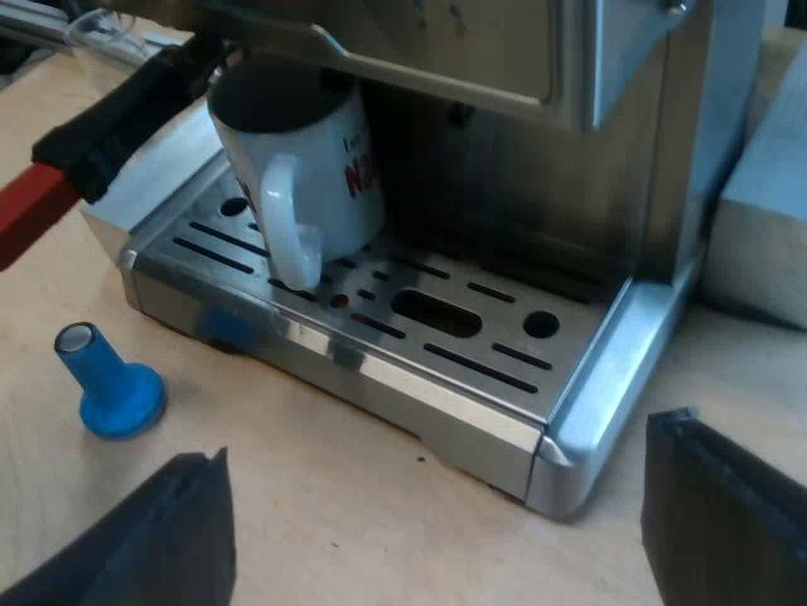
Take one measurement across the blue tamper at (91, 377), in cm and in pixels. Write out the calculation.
Actual span ~ 7.4 cm
Opposite edges: (54, 349), (153, 423)
Span in the image = sqrt((153 - 54)**2 + (423 - 349)**2) = 124 px
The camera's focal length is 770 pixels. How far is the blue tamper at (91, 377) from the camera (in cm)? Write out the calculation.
Distance = focal length * actual span / span in the image = 770 * 7.4 / 124 = 46.0 cm
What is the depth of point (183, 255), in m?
0.48
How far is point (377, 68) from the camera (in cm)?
26.4
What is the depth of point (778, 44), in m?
0.58
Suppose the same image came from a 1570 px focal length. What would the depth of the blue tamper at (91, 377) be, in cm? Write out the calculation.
Distance = focal length * actual span / span in the image = 1570 * 7.4 / 124 = 93.7 cm
